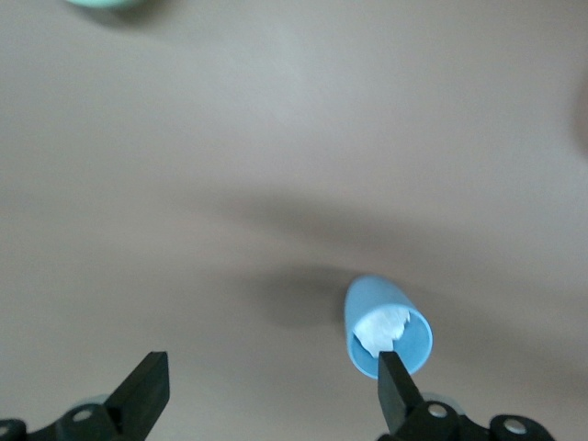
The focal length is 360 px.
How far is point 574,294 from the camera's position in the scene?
16.95 inches

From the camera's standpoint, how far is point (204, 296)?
0.432 meters

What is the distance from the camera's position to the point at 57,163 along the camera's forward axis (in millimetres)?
393

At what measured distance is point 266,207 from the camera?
40.5cm

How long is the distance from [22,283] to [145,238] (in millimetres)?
166

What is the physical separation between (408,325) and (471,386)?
6.37 inches

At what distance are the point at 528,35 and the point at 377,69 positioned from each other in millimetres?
157

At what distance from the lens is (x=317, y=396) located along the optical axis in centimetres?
46.6

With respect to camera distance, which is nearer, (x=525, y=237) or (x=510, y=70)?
(x=510, y=70)

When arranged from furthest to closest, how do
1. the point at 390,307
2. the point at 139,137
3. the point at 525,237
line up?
the point at 525,237, the point at 139,137, the point at 390,307

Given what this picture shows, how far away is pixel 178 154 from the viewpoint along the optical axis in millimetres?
391

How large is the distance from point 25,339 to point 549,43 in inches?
27.28

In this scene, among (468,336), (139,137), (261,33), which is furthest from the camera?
(468,336)

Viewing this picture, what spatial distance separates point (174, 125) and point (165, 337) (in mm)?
259

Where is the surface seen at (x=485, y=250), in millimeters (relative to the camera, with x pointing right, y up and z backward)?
(222, -30, -417)

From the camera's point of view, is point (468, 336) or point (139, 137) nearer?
point (139, 137)

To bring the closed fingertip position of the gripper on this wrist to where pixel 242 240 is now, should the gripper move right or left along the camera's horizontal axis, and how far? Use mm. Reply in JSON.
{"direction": "left", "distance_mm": 53}

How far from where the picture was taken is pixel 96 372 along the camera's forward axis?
458 mm

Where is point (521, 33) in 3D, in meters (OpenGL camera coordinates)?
(0.229, 0.195, -0.360)

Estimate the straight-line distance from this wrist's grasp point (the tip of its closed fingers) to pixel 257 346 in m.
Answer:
0.301

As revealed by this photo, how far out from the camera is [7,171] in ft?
1.297

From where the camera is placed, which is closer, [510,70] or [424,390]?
[510,70]

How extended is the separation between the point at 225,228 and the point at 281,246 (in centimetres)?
6.8

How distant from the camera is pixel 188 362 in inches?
17.86

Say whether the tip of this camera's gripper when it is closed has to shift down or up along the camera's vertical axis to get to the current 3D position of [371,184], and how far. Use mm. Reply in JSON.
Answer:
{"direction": "up", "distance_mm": 107}

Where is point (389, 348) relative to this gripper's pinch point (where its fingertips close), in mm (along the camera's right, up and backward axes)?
(111, -73, -223)

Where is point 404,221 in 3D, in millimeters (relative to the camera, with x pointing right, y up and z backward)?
(124, 3, -409)
